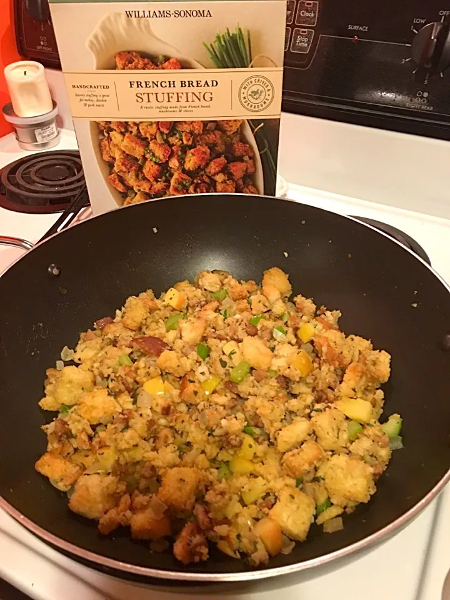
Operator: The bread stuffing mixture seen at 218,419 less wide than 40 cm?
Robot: yes
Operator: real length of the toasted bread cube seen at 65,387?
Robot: about 4.1 cm
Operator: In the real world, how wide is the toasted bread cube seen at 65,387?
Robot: about 2.7 cm
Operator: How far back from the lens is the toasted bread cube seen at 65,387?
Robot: about 52.4 cm
